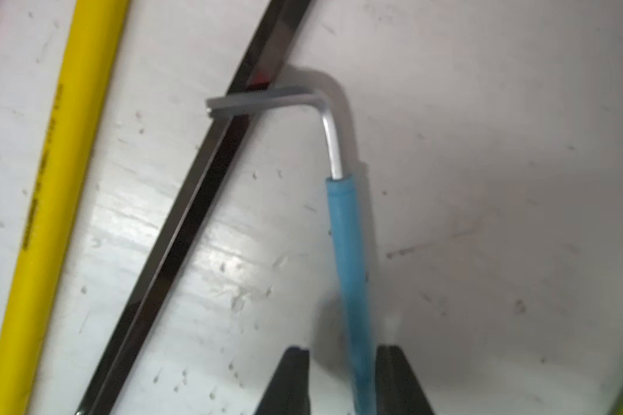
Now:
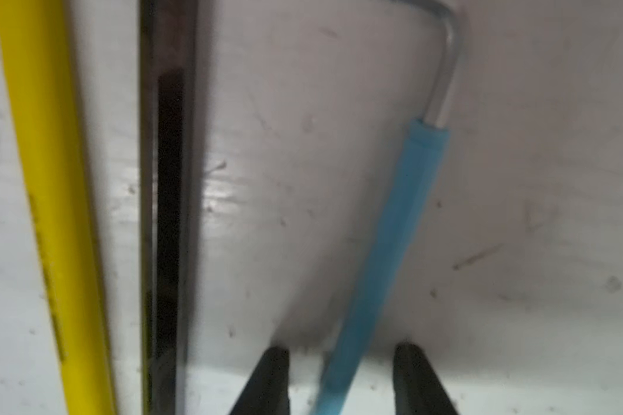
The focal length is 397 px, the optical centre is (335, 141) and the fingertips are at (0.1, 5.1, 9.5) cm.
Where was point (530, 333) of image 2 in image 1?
[446, 341]
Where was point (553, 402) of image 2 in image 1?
out of view
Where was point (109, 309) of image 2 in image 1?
[79, 218]
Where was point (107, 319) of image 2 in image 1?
[74, 228]
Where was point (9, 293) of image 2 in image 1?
out of view
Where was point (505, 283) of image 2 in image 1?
[429, 282]
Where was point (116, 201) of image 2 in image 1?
[122, 121]
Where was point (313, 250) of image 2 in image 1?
[275, 209]
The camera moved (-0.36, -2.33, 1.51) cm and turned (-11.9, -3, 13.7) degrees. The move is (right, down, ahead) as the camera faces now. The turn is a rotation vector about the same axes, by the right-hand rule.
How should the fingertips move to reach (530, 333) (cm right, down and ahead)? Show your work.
Same point in image 1: (446, 341)
Lens distortion: small
With the camera's turn undone = (446, 341) rotated by (11.9, 3, -13.7) degrees = (493, 218)
Disparity in y = 218 - 333 = -115 px
Pixels from centre = 218 - 141 = 77 px
Depth = (focal length * move down - pixels from centre * move ahead) / disparity = (397 * (-2.33) - 77 * 1.51) / (-115) = (-925.01 - 116.27) / (-115) = -1041.28 / (-115) = 9.1 cm
Right of the camera: about 4.5 cm
Down from the camera: about 4.1 cm
Offset = (right, down, depth) - fingertips = (4.5, 4.1, 9.1) - (0.1, 5.1, 9.5) = (4.4, -1.0, -0.4) cm
Between the fingers? maybe
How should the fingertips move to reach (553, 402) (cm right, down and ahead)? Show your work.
Same point in image 1: out of view, so can't triangulate
Estimated depth: about 9.7 cm
Right of the camera: about 5.4 cm
Down from the camera: about 6.0 cm
Offset = (right, down, depth) - fingertips = (5.4, 6.0, 9.7) - (0.1, 5.1, 9.5) = (5.3, 0.9, 0.2) cm
Between the fingers? no
